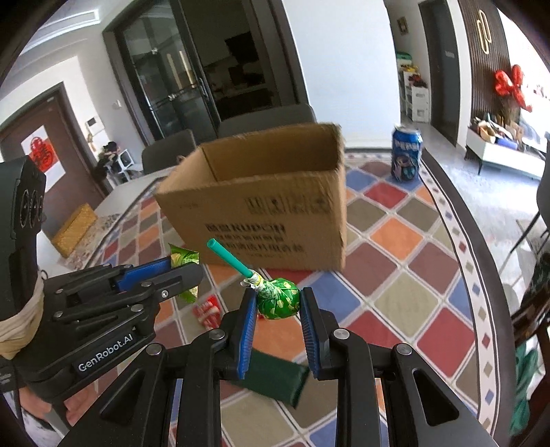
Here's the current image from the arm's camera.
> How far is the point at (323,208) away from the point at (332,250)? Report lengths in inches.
2.5 inches
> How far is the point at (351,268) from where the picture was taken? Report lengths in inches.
10.6 inches
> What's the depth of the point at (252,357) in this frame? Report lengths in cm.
20.7 centimetres
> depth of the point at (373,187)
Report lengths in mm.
375 millimetres
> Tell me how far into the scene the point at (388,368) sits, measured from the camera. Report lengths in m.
0.060 metres
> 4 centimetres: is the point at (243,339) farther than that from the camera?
yep
